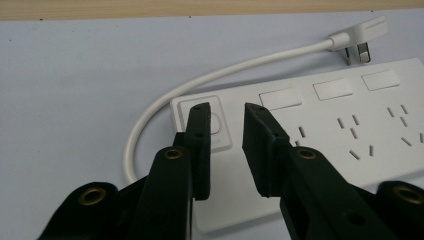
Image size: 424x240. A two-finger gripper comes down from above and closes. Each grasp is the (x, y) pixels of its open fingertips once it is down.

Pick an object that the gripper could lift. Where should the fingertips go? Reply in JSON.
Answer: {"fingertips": [[236, 58], [258, 89]]}

